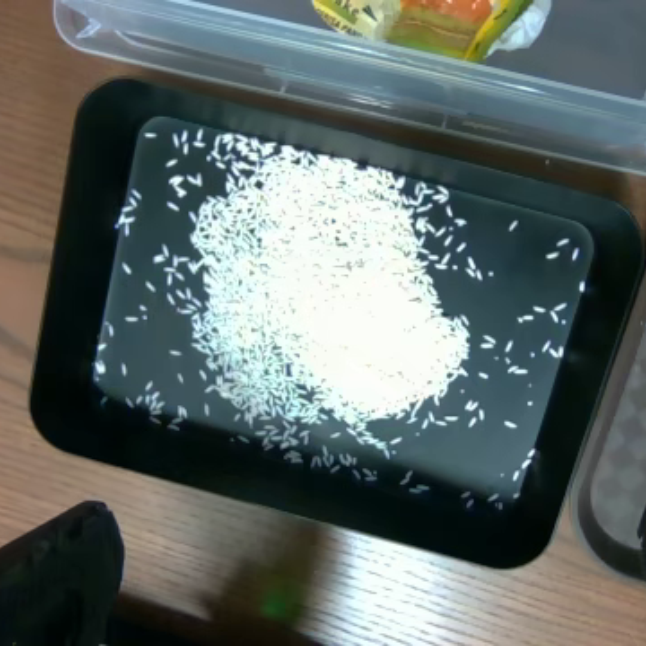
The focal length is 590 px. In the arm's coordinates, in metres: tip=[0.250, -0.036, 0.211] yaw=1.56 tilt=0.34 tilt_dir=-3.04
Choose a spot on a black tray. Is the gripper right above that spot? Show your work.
Black tray: at (497, 535)
Going straight down, the gripper lands at: (390, 337)
Gap right in the picture ≈ 0.059 m
Gap up in the picture ≈ -0.105 m
Picture right, in the arm's axes = (cos(yaw), sin(yaw)) = (cos(1.56), sin(1.56)) = (0.011, 1.000)
Picture up, in the arm's axes = (-sin(yaw), cos(yaw)) = (-1.000, 0.011)
Move = gap right · picture right + gap up · picture up = 0.059 · (0.011, 1.000) + (-0.105) · (-1.000, 0.011) = (0.106, 0.058) m
New position = tip + move = (0.250, -0.036) + (0.106, 0.058) = (0.356, 0.022) m
Length of the move = √(0.106² + 0.058²) = 0.121 m
Lined up (within 0.02 m)? 0.121 ≥ 0.02, so no
